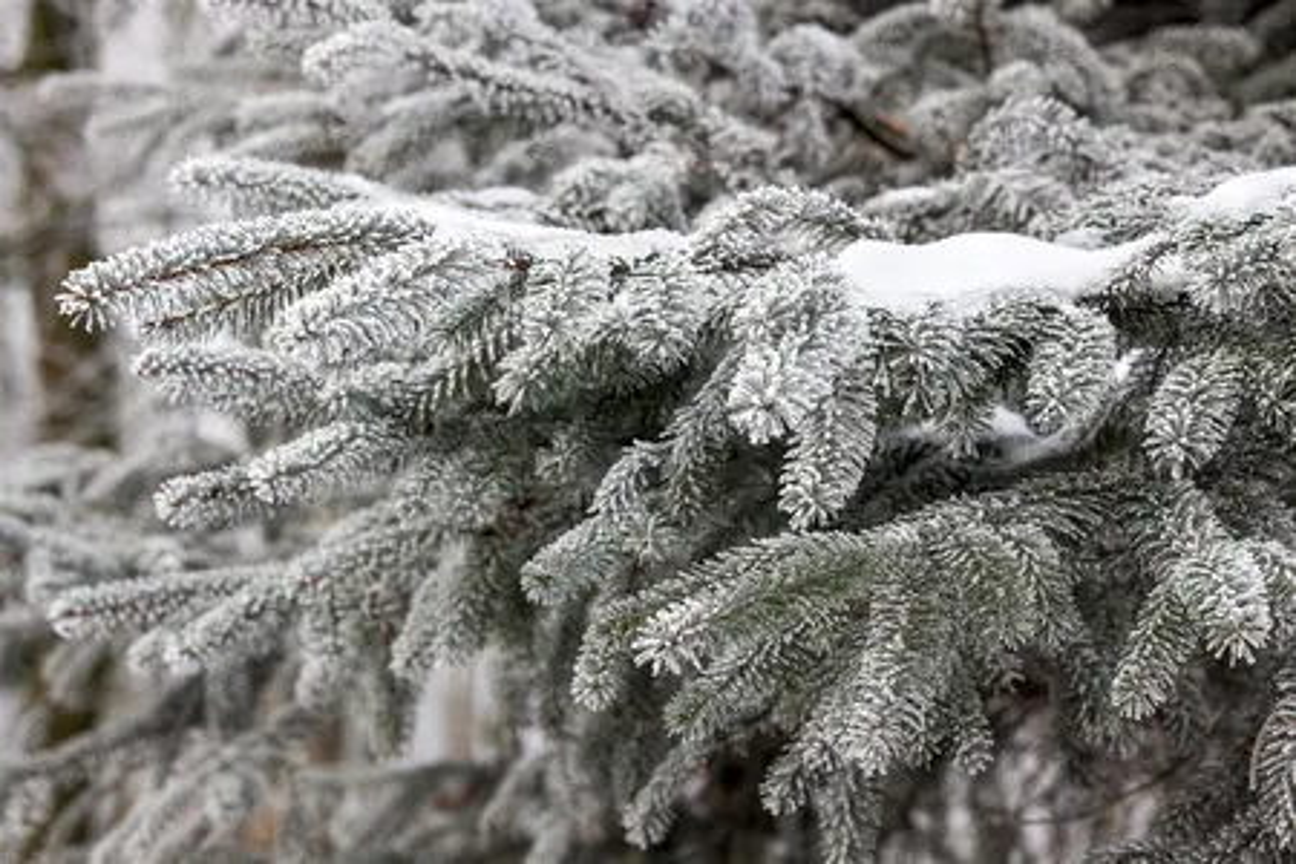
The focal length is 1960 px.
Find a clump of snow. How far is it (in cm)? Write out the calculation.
Location: (974, 269)
Endpoints: (845, 275), (1147, 243)
Apparent size = sqrt((1147 - 845)^2 + (275 - 243)^2) = 304 px
Real size: about 16.0 cm
Depth = focal length * real size / apparent size = 1960 * 16.0 / 304 = 103.2 cm
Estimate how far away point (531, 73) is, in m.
1.296
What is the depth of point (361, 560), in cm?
124.5
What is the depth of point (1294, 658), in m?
0.997
